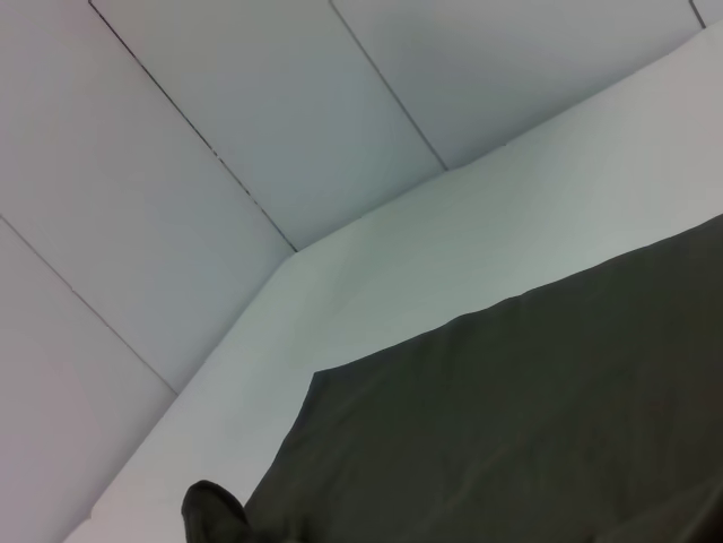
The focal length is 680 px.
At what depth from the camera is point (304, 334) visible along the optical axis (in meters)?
0.897

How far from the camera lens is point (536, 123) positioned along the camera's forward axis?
95.9cm

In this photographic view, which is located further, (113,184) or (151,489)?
(113,184)

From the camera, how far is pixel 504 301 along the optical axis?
1.989 ft

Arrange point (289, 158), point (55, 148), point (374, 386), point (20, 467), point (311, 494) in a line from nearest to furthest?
point (311, 494) < point (374, 386) < point (20, 467) < point (55, 148) < point (289, 158)

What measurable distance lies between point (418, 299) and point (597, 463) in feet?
1.225

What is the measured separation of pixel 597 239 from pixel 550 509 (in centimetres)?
28.4

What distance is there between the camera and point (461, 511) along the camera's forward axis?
422 millimetres

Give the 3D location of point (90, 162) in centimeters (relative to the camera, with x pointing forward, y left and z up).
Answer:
(105.2, 42.1, 17.1)

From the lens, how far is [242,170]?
4.058 feet

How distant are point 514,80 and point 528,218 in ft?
0.984

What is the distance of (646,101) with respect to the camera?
0.773 m

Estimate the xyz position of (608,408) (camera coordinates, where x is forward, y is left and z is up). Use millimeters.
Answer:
(410, -143, -80)

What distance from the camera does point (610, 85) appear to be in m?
0.895

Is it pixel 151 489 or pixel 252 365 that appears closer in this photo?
pixel 151 489

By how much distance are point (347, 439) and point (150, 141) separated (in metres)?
0.740

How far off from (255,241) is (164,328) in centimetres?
25.8

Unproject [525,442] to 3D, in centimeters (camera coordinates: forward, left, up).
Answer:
(43.4, -10.0, -10.6)

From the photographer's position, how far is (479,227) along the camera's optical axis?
0.791 metres

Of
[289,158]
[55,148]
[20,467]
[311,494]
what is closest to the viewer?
[311,494]

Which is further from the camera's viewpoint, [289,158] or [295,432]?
[289,158]

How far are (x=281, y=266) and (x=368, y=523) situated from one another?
0.845 meters

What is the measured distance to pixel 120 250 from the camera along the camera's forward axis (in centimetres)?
105.7
